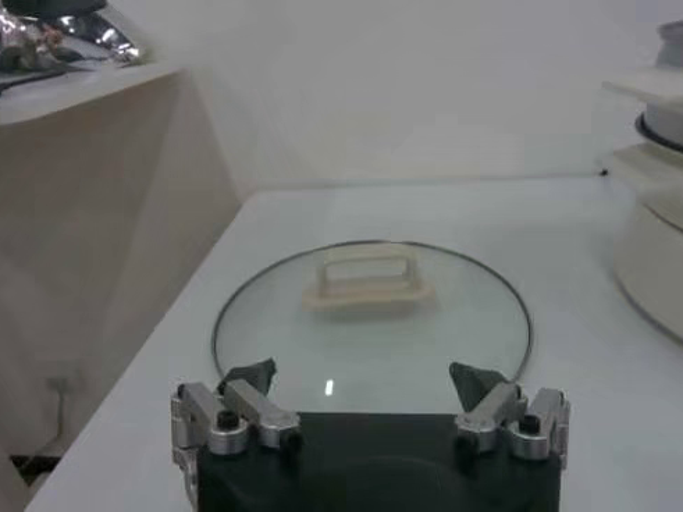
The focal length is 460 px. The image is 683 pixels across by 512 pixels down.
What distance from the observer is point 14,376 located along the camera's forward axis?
100.7 cm

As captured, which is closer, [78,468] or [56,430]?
[78,468]

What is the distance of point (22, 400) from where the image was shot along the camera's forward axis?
1046 mm

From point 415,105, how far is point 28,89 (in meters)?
0.46

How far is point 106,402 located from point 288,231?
0.30 metres

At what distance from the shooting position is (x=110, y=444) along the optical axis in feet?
1.07

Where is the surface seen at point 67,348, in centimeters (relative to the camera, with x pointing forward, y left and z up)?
(95.1, 56.9, -19.2)

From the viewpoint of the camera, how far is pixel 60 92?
1.402 feet

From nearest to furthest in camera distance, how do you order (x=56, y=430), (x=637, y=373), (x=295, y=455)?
1. (x=295, y=455)
2. (x=637, y=373)
3. (x=56, y=430)

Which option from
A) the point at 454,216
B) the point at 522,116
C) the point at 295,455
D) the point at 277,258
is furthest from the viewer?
the point at 522,116

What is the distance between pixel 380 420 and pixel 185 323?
1.067ft

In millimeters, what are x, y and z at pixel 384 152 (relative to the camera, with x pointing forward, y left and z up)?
(690, -66, 156)

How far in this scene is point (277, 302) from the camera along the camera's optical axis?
1.513ft

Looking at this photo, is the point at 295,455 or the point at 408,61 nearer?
the point at 295,455

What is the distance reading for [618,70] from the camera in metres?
0.60

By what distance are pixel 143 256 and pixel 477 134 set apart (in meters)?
0.60

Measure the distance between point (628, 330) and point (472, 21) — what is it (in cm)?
43.2

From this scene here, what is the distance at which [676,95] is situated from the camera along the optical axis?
280 mm

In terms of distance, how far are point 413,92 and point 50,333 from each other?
2.774 feet

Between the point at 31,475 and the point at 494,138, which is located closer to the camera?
the point at 494,138

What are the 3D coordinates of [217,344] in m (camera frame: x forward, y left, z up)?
(0.413, 0.111, -0.079)

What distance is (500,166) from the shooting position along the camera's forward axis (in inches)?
26.81

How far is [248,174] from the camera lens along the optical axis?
28.72 inches
